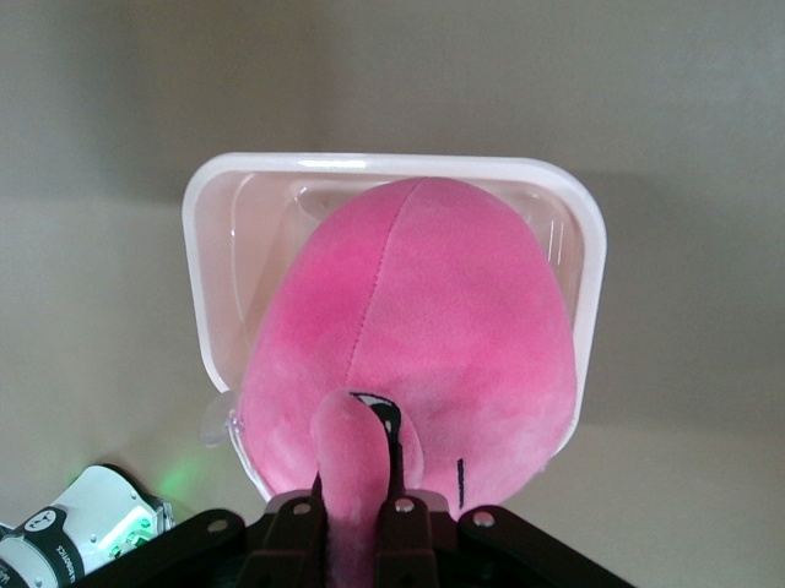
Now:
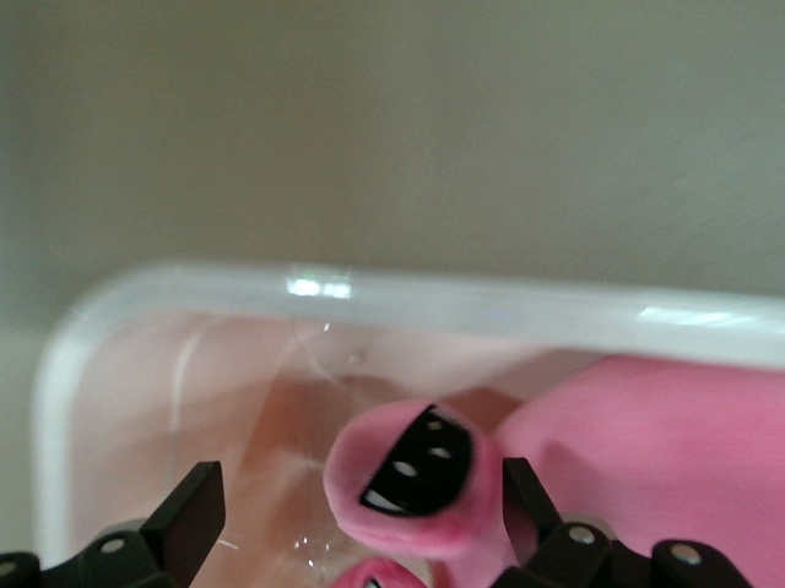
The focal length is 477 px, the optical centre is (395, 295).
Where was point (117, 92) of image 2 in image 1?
[176, 47]
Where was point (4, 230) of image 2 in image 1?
[119, 138]
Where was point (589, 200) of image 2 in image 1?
[437, 104]
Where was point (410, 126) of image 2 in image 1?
[343, 65]
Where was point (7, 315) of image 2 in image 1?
[128, 190]
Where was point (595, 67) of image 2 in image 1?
[437, 27]
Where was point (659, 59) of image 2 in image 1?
[468, 21]
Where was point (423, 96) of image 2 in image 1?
[349, 46]
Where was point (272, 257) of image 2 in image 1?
[276, 146]
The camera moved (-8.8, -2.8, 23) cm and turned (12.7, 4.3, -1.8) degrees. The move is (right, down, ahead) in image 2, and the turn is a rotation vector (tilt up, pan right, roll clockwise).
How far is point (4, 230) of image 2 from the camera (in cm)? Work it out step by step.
In image 1: (119, 138)
Lens distortion: small
Without the rotation = (119, 138) rotated by (-12.7, -4.3, 1.8) degrees = (88, 235)
Disparity in x = 88 - 4 = 84 px
Pixels from centre = 88 - 395 = -307 px
Depth = (focal length × move right - pixels from centre × move ahead) / disparity = (477 × (-8.8) - (-307) × 23) / 84 = (-4197.6 - (-7061)) / 84 = 2863.4 / 84 = 34.1 cm
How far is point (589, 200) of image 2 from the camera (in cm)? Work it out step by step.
In image 1: (437, 104)
Lens distortion: small
Without the rotation = (437, 104) rotated by (-12.7, -4.3, 1.8) degrees = (404, 220)
Disparity in x = 404 - 589 = -185 px
Pixels from centre = 404 - 395 = 9 px
Depth = (focal length × move right - pixels from centre × move ahead) / disparity = (477 × (-8.8) - 9 × 23) / (-185) = (-4197.6 - 207) / (-185) = -4404.6 / (-185) = 23.8 cm
